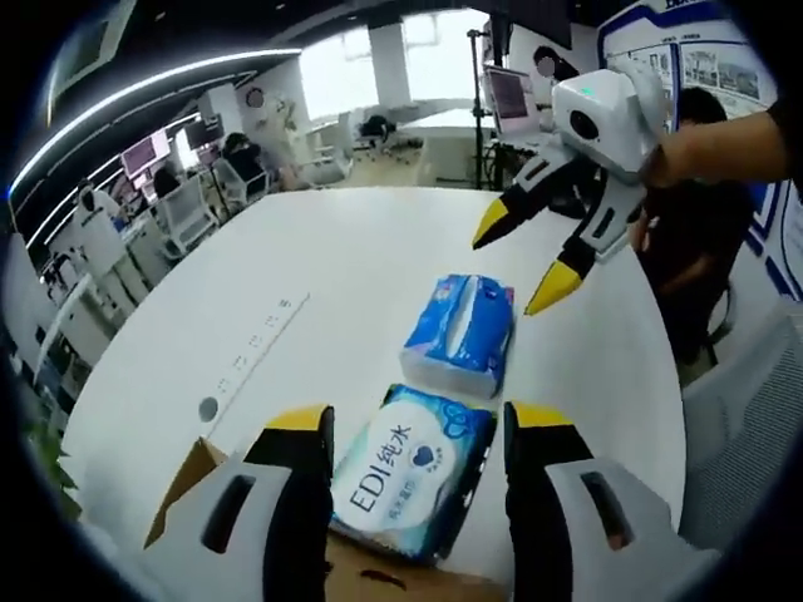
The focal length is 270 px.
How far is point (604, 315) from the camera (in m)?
0.308
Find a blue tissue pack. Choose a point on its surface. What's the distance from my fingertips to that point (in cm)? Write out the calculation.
Where the fingertips would meet: at (407, 393), depth ~ 12.4 cm
Blue tissue pack: at (456, 348), depth ~ 24.2 cm
Forward = object depth - fingertip depth = 24.2 - 12.4 = 11.8 cm
Right of the fingertips ~ 4.3 cm
Down from the fingertips ~ 0.2 cm
Distance = sqrt(forward**2 + right**2 + down**2) = sqrt(11.8**2 + 4.3**2 + 0.2**2) = 12.6 cm
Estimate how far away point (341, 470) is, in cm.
16.4
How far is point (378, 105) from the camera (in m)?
3.947
